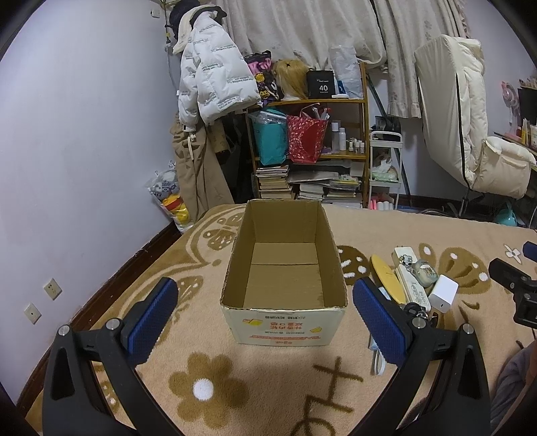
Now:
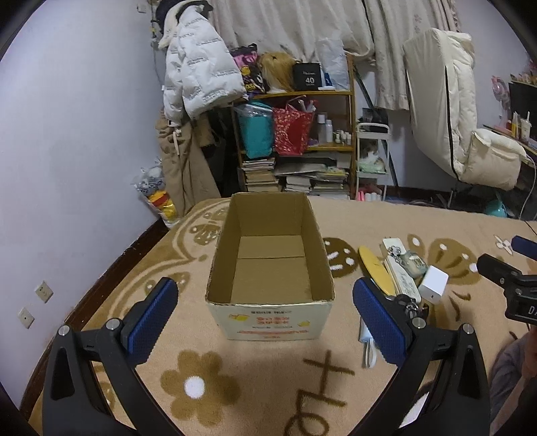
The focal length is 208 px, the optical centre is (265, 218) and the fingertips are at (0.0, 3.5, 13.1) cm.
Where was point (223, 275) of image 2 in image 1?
[237, 280]
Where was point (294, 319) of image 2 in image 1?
[306, 325]
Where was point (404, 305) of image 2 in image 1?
[415, 314]
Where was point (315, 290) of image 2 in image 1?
[328, 297]
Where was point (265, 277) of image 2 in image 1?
[279, 283]
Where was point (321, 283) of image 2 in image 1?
[334, 290]
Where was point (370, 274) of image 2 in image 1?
[382, 282]
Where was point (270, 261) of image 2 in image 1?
[283, 267]
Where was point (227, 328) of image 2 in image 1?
[239, 333]
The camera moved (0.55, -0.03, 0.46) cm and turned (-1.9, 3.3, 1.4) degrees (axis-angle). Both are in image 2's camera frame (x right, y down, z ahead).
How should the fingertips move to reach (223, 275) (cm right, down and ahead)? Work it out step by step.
Match in image 1: (237, 280)
Lens distortion: small
Without the rotation = (237, 280) rotated by (1.9, -3.3, -1.4) degrees = (226, 274)
Disparity in x = 226 - 223 = 3 px, too small to triangulate
Depth by eye: about 29.6 cm
Right of the camera: about -6.2 cm
Down from the camera: about 8.4 cm
Offset = (right, down, depth) - fingertips = (-6.2, 8.4, 29.6) - (0.0, 3.5, 13.1) = (-6.2, 4.9, 16.5) cm
Between the fingers? no
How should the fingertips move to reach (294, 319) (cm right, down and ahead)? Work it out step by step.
Match in image 1: (306, 325)
Lens distortion: too large to triangulate
Depth by eye: about 21.6 cm
Right of the camera: about 3.3 cm
Down from the camera: about 11.5 cm
Offset = (right, down, depth) - fingertips = (3.3, 11.5, 21.6) - (0.0, 3.5, 13.1) = (3.3, 8.0, 8.5) cm
Between the fingers? no
